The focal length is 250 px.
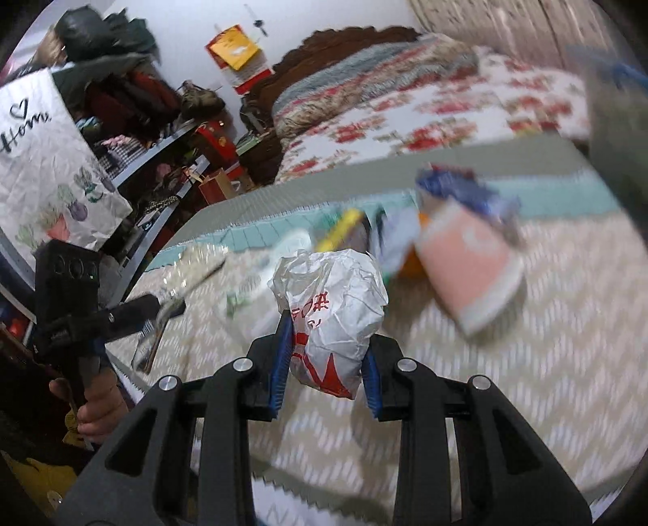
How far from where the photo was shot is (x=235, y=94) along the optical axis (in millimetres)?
1855

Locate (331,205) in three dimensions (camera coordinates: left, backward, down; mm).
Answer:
(-14, -412, -92)

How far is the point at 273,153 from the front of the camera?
1.836 metres

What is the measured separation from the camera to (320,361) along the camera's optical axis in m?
0.098

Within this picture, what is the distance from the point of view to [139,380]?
0.319m

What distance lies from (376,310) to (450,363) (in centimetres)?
11.9

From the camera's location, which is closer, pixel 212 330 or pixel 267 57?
pixel 212 330

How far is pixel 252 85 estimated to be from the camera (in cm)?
181.7

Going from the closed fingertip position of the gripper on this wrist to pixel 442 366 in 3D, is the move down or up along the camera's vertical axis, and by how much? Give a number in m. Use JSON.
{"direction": "down", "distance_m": 0.048}

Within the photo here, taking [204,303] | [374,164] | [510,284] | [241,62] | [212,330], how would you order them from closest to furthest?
1. [510,284]
2. [212,330]
3. [204,303]
4. [374,164]
5. [241,62]

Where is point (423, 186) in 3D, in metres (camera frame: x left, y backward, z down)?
(-0.112, -0.258, -0.083)

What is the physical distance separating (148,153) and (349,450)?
1.761 meters

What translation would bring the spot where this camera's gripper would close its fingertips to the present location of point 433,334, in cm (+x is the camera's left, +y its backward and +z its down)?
(-9.2, -6.3, 2.7)

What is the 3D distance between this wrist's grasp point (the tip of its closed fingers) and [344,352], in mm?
35

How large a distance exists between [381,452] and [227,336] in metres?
0.233

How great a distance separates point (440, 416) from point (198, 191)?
1.929m

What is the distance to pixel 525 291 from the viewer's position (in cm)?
17.1

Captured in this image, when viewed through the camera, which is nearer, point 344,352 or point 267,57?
point 344,352

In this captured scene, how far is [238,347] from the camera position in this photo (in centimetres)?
27.7

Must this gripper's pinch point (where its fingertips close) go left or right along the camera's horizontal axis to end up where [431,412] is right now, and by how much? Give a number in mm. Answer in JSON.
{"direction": "right", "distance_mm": 30}

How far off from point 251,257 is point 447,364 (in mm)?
330

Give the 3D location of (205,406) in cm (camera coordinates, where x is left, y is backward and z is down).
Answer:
(3.8, -6.4, 4.7)

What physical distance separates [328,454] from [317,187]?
453mm

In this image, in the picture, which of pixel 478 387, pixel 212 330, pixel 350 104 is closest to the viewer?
pixel 478 387

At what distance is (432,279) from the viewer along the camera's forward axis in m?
0.184

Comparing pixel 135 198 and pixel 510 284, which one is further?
pixel 135 198

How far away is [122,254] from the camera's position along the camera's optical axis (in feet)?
3.125
